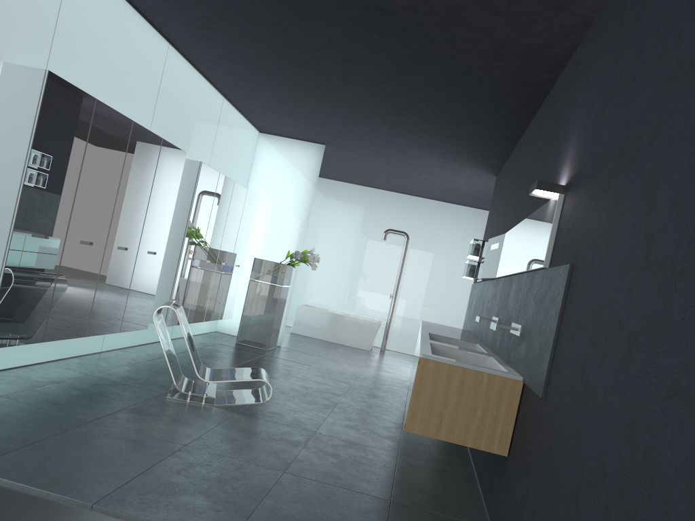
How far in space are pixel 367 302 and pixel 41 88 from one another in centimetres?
1059

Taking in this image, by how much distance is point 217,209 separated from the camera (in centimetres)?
878

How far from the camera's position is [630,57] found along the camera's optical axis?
10.7 ft

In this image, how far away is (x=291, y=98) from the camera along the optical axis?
8.46 metres

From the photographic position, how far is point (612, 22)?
3888 millimetres

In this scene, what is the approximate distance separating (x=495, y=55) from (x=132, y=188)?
384 cm

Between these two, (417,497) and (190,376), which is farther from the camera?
(190,376)

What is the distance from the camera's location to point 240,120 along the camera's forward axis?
10043mm

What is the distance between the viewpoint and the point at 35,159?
472cm

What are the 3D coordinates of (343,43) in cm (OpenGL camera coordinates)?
(-4, 231, -605)

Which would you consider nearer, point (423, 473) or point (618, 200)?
point (618, 200)

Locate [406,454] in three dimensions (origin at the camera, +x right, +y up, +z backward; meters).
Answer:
(0.55, -1.69, -5.64)

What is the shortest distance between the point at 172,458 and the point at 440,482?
7.20ft

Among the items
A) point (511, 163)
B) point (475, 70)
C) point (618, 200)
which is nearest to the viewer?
point (618, 200)

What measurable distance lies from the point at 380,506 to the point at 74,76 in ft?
15.2

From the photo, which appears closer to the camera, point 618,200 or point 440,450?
point 618,200

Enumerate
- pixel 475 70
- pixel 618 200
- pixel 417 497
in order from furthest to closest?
pixel 475 70 > pixel 417 497 > pixel 618 200

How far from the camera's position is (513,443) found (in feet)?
13.5

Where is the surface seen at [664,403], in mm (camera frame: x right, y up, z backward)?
(1003, -411, -1906)

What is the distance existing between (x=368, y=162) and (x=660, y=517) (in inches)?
411

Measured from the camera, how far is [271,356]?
9.66 meters

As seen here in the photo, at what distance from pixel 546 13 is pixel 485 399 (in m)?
2.93

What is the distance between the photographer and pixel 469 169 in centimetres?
1048
